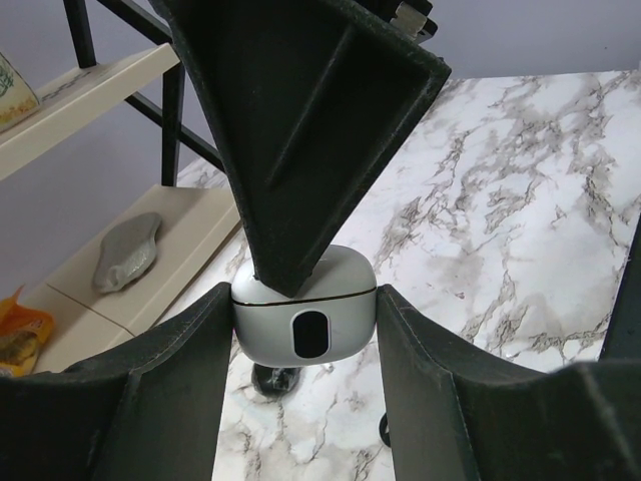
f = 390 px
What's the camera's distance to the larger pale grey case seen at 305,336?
13.6 cm.

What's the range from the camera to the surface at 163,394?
8.0 cm.

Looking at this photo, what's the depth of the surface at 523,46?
59.3 cm.

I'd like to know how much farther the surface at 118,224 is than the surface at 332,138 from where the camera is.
48.5 cm.

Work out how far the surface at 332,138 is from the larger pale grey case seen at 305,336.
6.8 cm.

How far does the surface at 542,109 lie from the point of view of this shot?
50.8 cm.

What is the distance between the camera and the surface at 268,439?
31.1 cm.

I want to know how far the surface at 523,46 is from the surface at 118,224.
67.2 cm.

